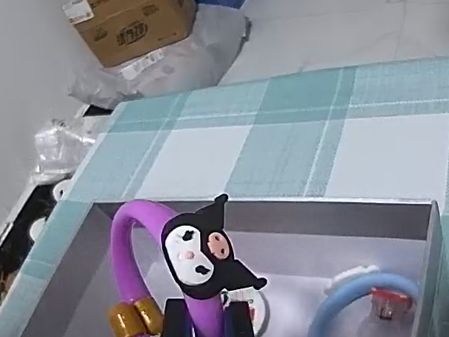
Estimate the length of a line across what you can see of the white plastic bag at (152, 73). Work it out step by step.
True span ≈ 45.5 cm
Opposite edges: (93, 104), (247, 24)
Span in the image = sqrt((247 - 93)^2 + (104 - 24)^2) = 174 px
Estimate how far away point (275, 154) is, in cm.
31.2
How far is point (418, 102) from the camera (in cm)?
27.9
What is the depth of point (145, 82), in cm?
110.7
